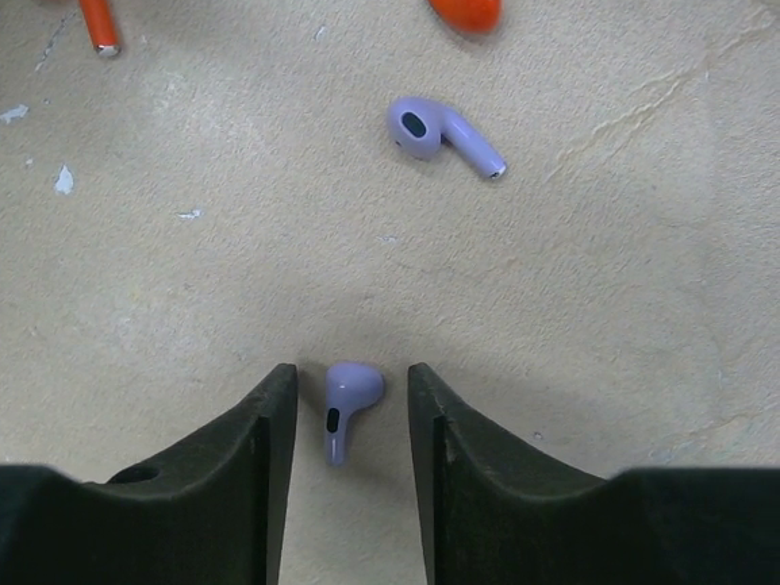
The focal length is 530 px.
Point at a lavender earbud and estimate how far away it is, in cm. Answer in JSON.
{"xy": [418, 122], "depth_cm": 12.4}
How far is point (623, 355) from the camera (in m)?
0.147
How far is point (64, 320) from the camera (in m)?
0.157
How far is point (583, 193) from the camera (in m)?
0.139
